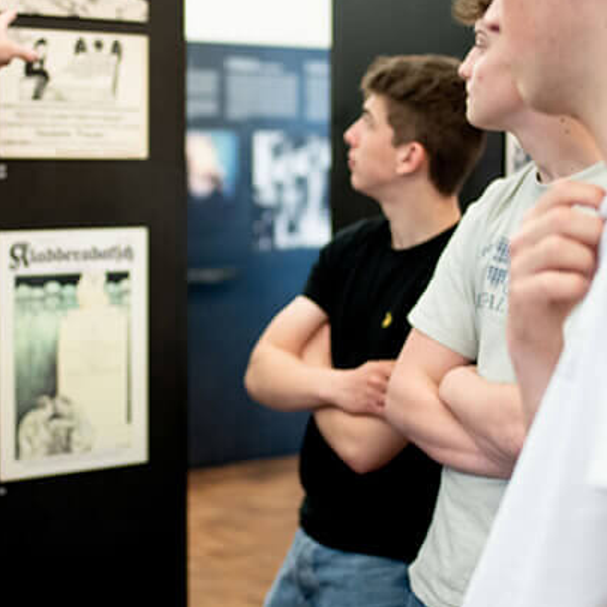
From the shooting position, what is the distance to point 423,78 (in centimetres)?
280

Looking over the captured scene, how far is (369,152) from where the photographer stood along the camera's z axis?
8.98 feet

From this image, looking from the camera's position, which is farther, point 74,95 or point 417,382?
point 74,95

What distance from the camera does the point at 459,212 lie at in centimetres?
295

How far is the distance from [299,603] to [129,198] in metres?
0.96

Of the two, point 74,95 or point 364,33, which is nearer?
point 74,95

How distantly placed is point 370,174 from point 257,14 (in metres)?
7.26

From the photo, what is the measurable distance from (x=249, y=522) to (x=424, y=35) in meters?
3.75

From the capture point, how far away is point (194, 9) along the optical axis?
992cm

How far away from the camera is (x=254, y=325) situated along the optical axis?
7816 mm

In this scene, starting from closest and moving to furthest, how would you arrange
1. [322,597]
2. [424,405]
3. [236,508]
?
[424,405], [322,597], [236,508]

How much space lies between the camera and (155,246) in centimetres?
302

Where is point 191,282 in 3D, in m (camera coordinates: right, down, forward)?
(-0.62, -0.12, 7.37)

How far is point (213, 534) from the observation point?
21.1 ft

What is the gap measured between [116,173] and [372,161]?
0.59m

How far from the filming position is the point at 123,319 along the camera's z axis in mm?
2972

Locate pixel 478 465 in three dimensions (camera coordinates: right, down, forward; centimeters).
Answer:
(27, 25, 209)

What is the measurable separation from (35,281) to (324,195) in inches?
215

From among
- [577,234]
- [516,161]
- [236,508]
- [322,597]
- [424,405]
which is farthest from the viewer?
[236,508]

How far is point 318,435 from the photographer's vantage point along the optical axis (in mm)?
2706

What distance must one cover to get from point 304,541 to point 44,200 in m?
0.90

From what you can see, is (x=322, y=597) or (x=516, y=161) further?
(x=516, y=161)

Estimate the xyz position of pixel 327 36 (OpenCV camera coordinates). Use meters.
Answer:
(0.17, -1.94, 9.78)
